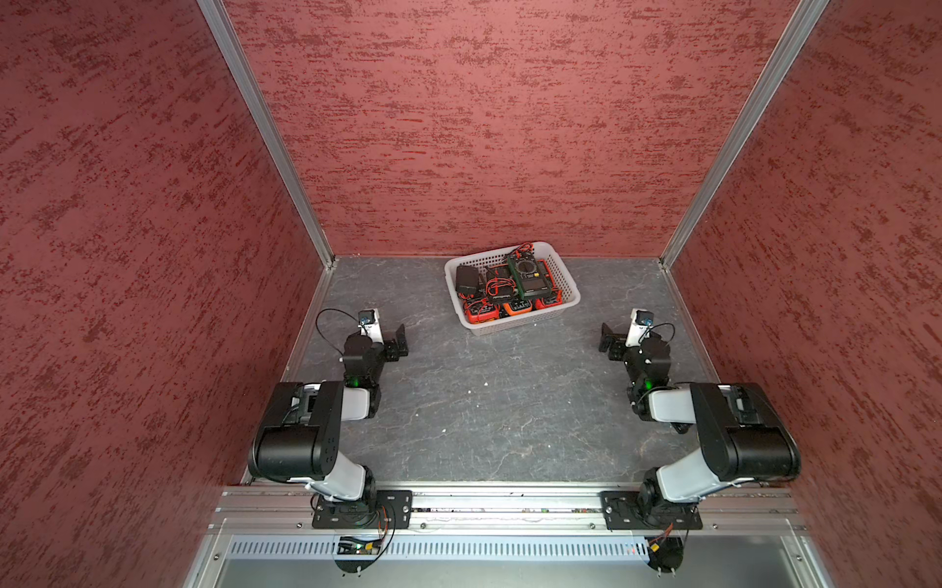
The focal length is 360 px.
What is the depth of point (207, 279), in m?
0.723
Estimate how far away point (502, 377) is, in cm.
95.4
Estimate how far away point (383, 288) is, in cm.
114.1
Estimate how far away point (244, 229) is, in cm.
83.2
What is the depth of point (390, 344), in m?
0.847
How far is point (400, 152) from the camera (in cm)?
96.4
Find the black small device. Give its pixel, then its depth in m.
(466, 279), 1.061 m
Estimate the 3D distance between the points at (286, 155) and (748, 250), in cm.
123.3
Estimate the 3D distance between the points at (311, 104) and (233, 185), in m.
0.274
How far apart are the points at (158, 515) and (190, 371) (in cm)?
24.4
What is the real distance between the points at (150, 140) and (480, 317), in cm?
74.2
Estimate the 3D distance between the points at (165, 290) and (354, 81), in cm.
58.7
